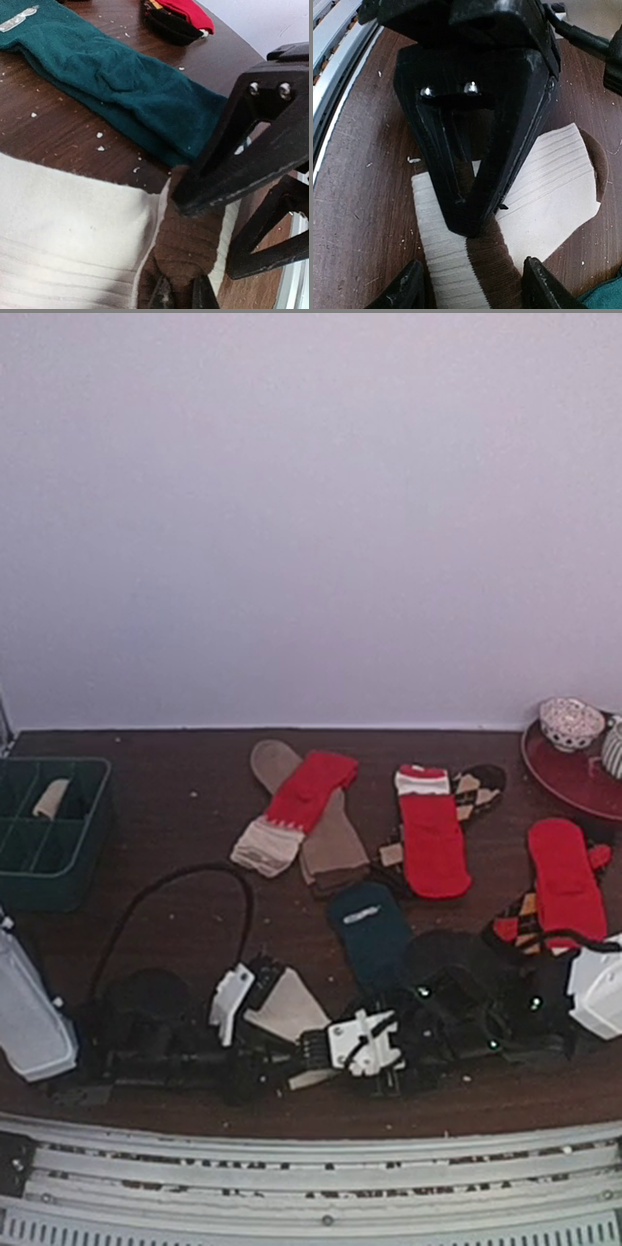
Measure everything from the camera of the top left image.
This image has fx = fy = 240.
EE-frame vertical error the cream sock near x=40, y=228 (m): up: 0.025
lateral move to align with the cream sock near x=40, y=228 (m): left: 0.061
the cream sock near x=40, y=228 z distance from camera (m): 0.087
